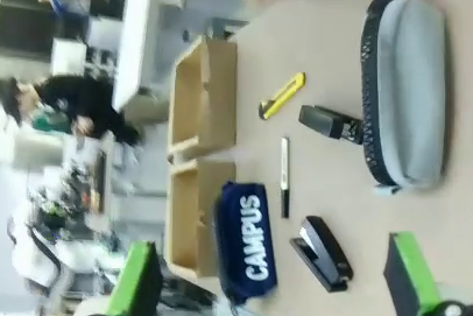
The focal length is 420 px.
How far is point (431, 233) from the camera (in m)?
0.431
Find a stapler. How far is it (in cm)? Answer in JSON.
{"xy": [317, 247], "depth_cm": 57.0}
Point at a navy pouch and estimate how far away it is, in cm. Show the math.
Pixel: (247, 274)
Endpoints: (237, 183), (250, 297)
Span in the image = sqrt((250 - 237)^2 + (297 - 183)^2) = 115 px
Real span ≈ 20.4 cm
Distance = focal length * real span / span in the image = 420 * 20.4 / 115 = 74.5 cm
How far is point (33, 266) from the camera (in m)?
1.083
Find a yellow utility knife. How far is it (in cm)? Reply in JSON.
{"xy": [268, 107], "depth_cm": 76.6}
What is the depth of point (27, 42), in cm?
516.6
